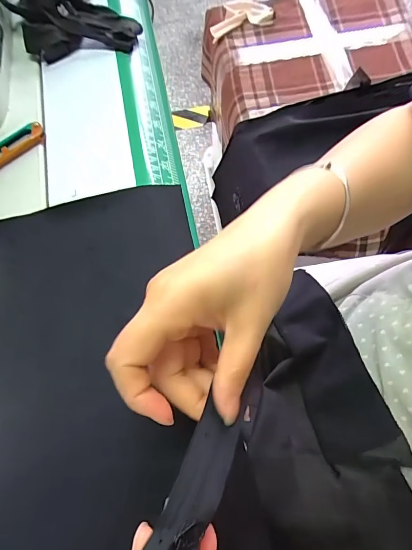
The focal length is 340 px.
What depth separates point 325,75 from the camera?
2.516 ft

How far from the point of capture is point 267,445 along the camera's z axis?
0.307 m

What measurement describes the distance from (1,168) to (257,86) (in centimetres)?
58.5

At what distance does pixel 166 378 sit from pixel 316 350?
234mm

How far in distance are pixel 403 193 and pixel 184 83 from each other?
4.349ft

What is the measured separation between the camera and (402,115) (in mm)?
286

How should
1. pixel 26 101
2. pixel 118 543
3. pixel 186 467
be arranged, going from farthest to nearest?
pixel 26 101
pixel 118 543
pixel 186 467

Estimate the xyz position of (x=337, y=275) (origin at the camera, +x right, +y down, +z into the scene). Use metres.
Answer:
(0.159, 0.004, 0.411)

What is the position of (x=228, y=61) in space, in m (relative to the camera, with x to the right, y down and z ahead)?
(0.050, -0.435, 0.800)

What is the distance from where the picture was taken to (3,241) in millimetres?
293

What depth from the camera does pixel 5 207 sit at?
12.37 inches

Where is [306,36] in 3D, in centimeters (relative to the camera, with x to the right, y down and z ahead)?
(21.9, -49.9, 82.2)

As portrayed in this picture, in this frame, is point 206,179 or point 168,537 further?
point 206,179

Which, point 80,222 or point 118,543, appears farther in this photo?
point 80,222

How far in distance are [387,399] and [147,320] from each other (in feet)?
0.834

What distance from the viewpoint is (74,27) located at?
0.388 m

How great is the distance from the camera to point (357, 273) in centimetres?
40.3

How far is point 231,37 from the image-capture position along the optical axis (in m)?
0.821

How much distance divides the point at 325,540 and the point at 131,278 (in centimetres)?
26.5

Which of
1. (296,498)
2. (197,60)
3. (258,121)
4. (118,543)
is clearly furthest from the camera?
(197,60)

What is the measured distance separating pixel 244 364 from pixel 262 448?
0.177 meters

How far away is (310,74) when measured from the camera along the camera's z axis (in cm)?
77.1

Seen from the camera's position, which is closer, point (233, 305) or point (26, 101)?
point (233, 305)
